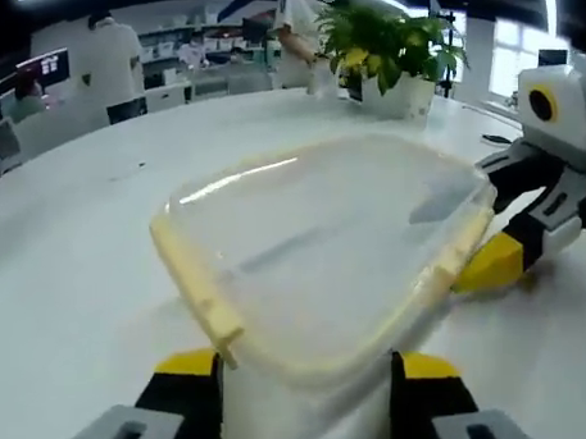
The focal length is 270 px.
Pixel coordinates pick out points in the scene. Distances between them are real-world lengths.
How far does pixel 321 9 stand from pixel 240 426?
1.74 m

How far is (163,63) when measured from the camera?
13.465 ft

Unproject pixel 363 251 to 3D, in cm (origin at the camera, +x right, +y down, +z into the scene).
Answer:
(4.4, 2.0, 16.5)

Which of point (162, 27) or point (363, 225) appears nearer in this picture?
point (363, 225)

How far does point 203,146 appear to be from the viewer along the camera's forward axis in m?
0.41

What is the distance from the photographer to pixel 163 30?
376.7 centimetres

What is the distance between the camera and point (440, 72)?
1.712ft

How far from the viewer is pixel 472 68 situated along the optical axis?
384.9cm

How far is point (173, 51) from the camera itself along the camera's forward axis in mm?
4098

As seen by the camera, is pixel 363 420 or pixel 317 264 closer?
pixel 363 420

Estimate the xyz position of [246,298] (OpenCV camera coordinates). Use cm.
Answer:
(-2.4, 4.0, 13.4)

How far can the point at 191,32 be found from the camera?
161.11 inches

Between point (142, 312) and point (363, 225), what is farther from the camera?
point (363, 225)

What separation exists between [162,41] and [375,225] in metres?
5.64

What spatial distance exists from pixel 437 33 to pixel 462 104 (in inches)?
39.17

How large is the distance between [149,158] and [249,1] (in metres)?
6.11

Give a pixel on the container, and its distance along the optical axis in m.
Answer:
(326, 250), 0.166 m

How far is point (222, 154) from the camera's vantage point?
0.37 metres

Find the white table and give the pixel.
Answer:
(44, 293)
